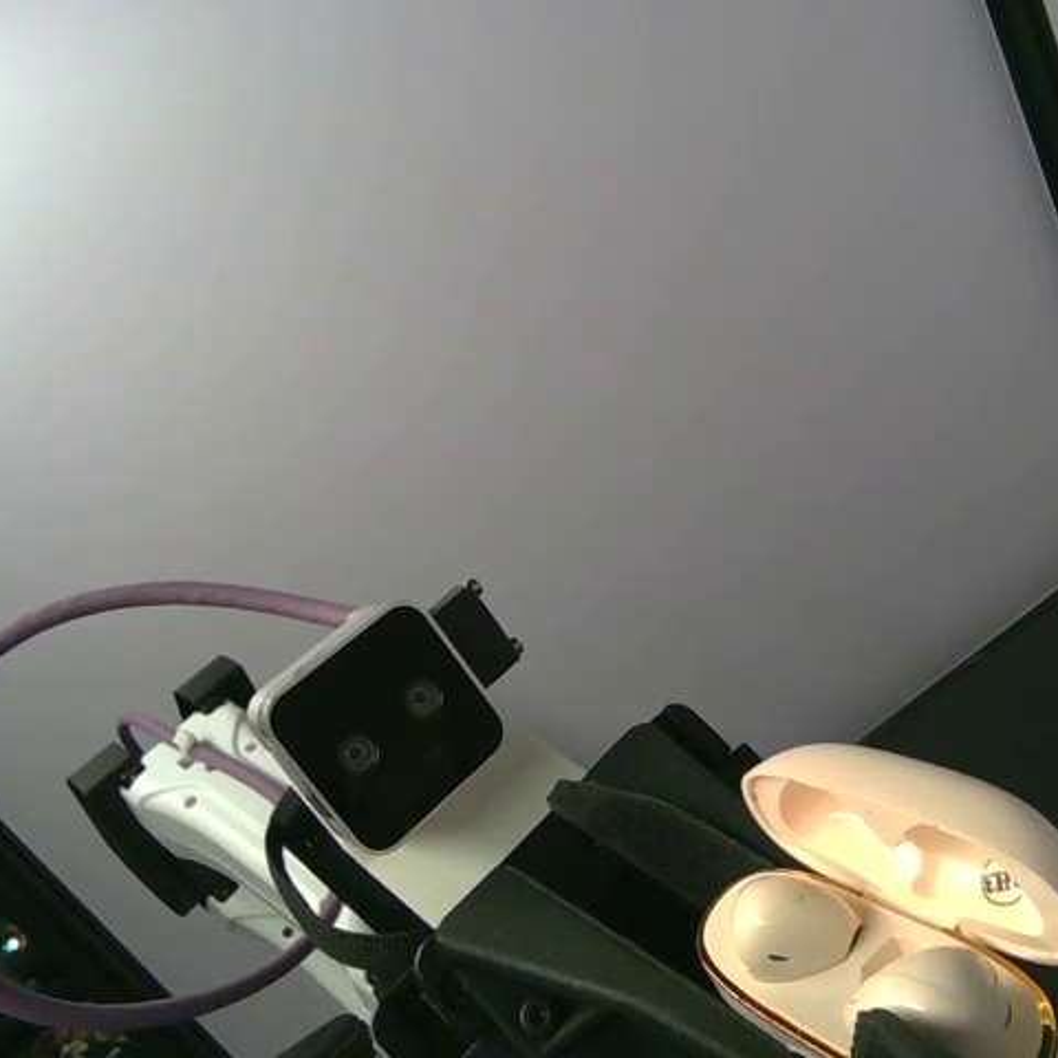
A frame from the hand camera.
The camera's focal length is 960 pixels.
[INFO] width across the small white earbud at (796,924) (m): 0.018
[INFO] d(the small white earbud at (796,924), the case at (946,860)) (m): 0.024
